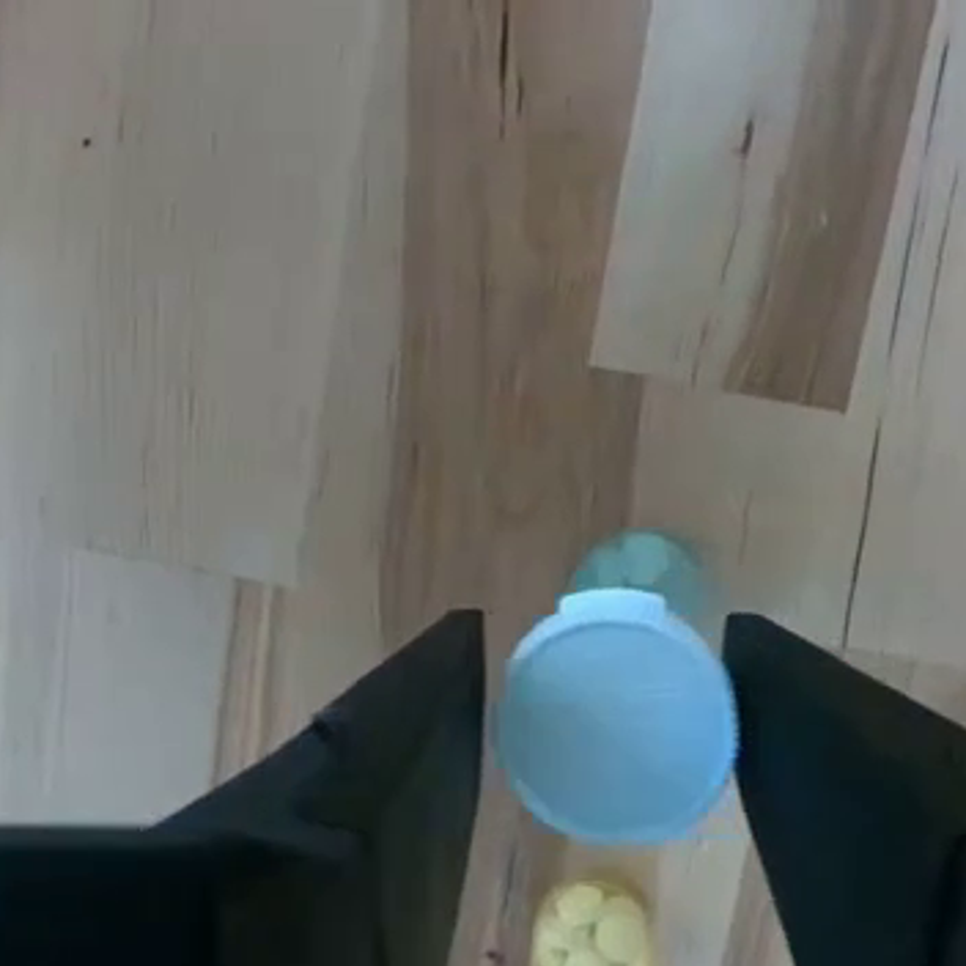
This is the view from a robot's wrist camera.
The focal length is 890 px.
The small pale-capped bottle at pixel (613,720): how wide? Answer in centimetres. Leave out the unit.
2.5
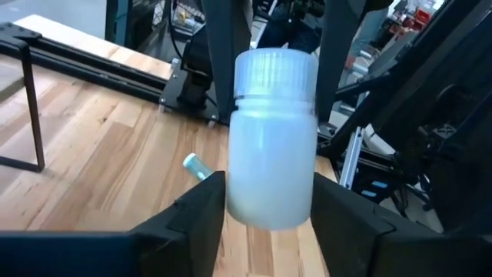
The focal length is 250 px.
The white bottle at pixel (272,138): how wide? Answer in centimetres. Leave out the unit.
3.3
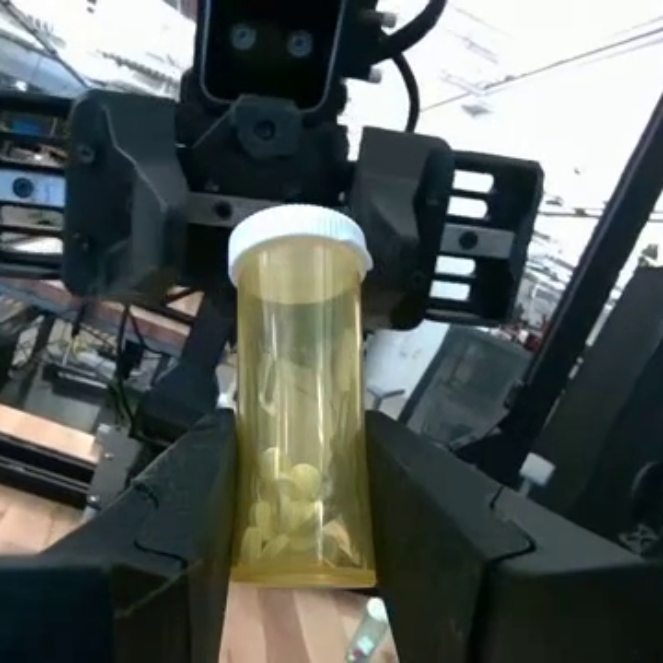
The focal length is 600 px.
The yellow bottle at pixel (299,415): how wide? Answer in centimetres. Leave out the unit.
2.1
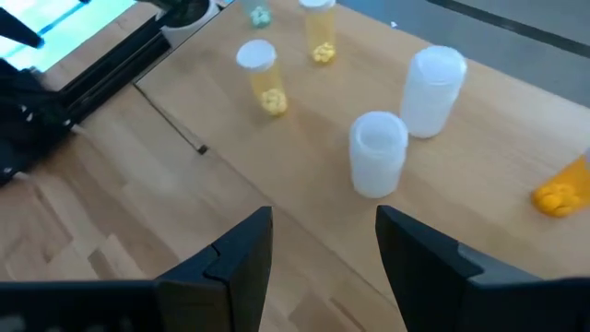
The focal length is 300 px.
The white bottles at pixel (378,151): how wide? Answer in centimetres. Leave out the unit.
3.2
